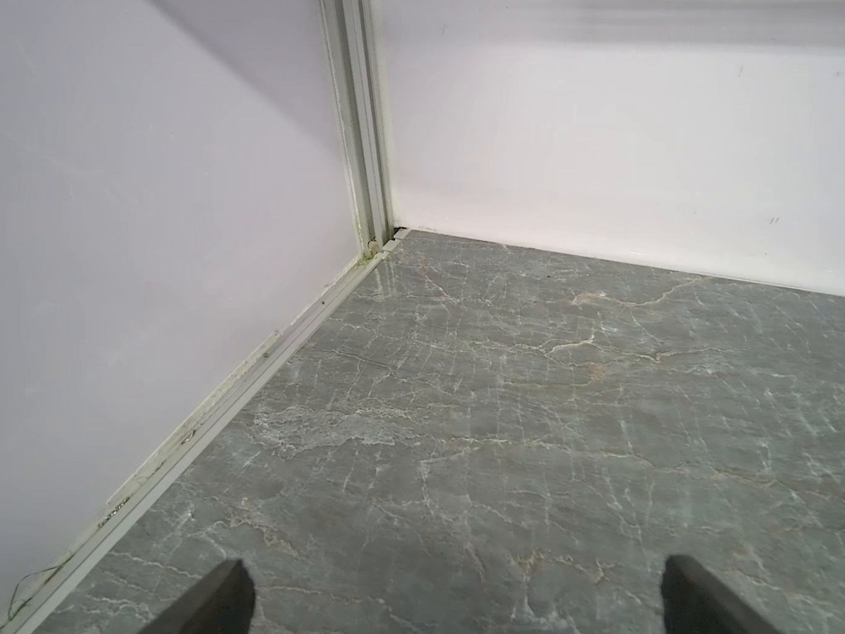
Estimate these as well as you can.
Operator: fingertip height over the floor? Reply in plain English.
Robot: The tool tip's height over the floor is 4.2 inches.
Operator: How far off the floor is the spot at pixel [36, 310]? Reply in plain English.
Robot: Relative to the floor, the height of the spot at pixel [36, 310] is 3.6 inches.
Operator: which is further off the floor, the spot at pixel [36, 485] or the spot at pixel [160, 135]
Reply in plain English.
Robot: The one that's higher is the spot at pixel [160, 135].
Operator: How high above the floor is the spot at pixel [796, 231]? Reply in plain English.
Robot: Relative to the floor, the height of the spot at pixel [796, 231] is 1.4 inches.
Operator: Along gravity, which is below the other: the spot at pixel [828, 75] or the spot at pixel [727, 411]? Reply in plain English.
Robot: Of the spot at pixel [828, 75] and the spot at pixel [727, 411], the spot at pixel [727, 411] is lower.
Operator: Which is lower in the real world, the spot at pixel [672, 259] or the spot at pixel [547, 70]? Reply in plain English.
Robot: The one that's lower is the spot at pixel [672, 259].
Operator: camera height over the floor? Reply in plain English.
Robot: The camera is 8.1 inches above the floor.
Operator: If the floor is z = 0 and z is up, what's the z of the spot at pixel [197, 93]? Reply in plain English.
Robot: Relative to the floor, the height of the spot at pixel [197, 93] is 6.2 inches.
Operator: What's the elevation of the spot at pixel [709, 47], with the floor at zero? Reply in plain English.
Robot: The spot at pixel [709, 47] is 6.5 inches above the floor.
